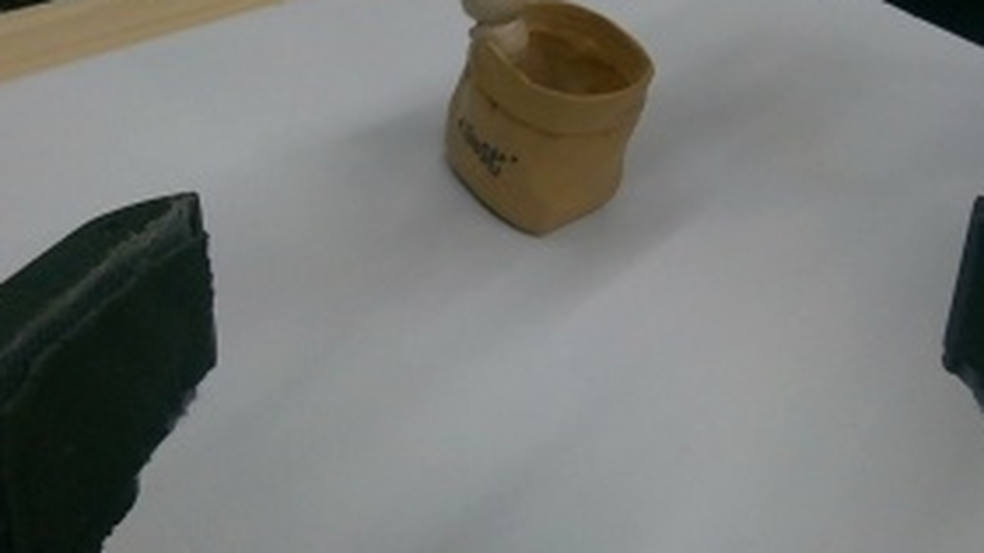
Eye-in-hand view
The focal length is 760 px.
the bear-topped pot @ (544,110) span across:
3.1 inches.
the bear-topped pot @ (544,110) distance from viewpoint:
11.7 inches.
